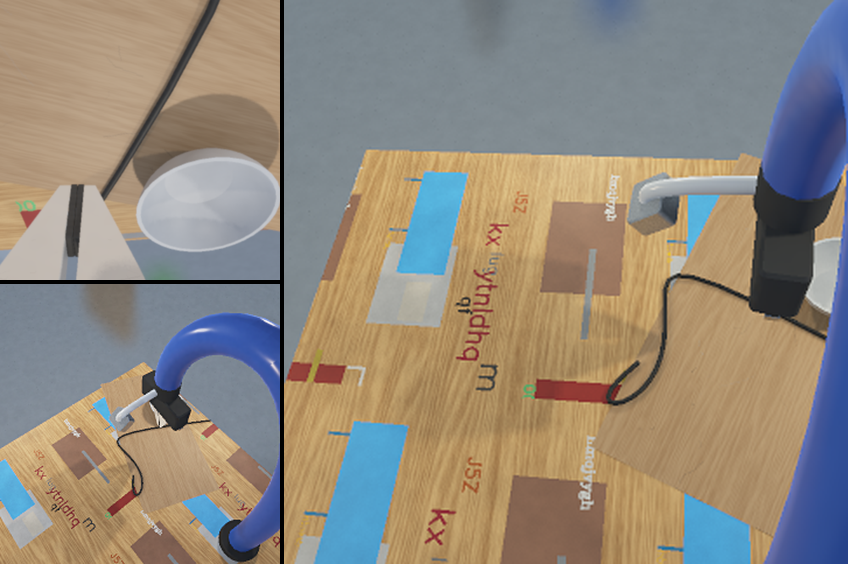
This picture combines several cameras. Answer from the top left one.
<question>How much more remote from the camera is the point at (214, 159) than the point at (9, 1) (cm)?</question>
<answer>about 3.4 centimetres</answer>
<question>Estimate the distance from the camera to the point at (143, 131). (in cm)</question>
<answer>about 23.4 centimetres</answer>
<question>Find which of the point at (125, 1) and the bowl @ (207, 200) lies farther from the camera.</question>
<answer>the bowl @ (207, 200)</answer>
